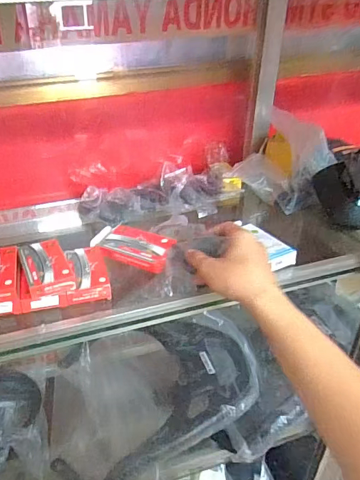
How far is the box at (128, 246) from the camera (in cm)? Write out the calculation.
Opposite edges: (92, 238), (167, 261)
True span ~ 11.6 cm
Apparent span = sqrt((167 - 92)**2 + (261 - 238)**2) = 78 px
Focal length ~ 400 px
Depth = focal length * true span / apparent span = 400 * 11.6 / 78 = 59.5 cm
